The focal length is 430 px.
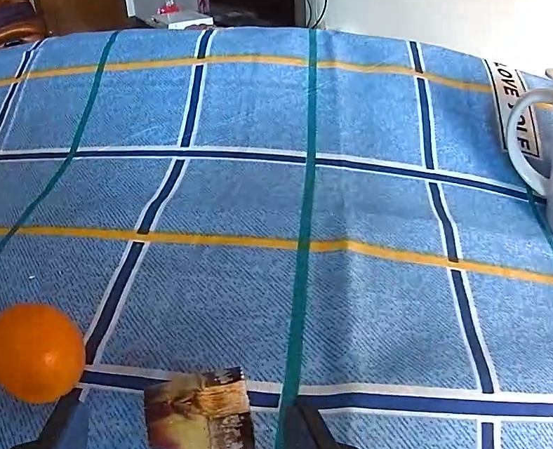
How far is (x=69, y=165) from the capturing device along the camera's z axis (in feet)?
0.85

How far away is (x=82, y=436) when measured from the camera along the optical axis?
9.3cm

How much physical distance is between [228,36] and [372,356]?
0.815 feet

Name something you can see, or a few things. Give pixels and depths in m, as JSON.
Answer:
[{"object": "blue checked cloth", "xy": [375, 303], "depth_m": 0.176}, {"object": "small picture card", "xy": [201, 427], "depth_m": 0.104}]

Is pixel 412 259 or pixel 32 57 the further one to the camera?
pixel 32 57

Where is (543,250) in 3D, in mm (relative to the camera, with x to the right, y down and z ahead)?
(160, 8, 220)

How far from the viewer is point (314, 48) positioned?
29.8 centimetres

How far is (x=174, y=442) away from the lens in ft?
0.33

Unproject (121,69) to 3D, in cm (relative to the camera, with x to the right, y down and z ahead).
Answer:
(-11.0, -12.1, 29.5)

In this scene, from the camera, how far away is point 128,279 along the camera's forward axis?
183 millimetres

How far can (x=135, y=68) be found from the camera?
29.5 cm

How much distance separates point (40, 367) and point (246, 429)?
0.237 ft

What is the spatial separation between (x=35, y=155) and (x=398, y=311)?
0.817ft

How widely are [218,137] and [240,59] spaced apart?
0.220ft

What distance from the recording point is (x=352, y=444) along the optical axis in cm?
12.7

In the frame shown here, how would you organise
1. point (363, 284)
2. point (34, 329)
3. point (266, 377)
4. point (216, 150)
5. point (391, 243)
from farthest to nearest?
1. point (216, 150)
2. point (391, 243)
3. point (363, 284)
4. point (266, 377)
5. point (34, 329)

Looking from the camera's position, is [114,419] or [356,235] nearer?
[114,419]

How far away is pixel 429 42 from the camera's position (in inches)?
45.04
